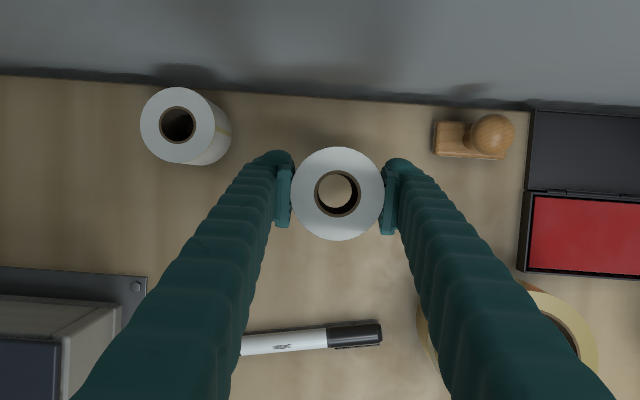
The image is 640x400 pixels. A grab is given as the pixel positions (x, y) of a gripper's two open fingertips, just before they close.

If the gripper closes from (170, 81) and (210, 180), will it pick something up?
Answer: No

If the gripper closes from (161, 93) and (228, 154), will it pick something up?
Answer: No

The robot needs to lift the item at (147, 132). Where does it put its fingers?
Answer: [[137, 136], [243, 126]]

